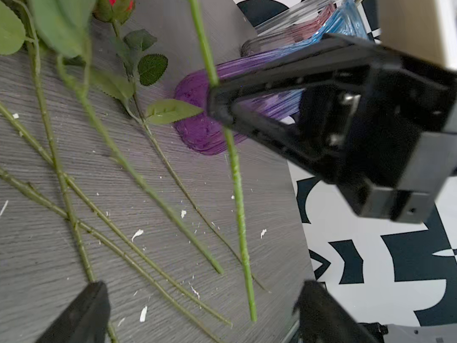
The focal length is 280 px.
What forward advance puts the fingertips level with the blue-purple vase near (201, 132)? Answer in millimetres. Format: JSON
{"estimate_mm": 252}
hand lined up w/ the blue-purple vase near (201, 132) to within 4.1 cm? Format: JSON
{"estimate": false}
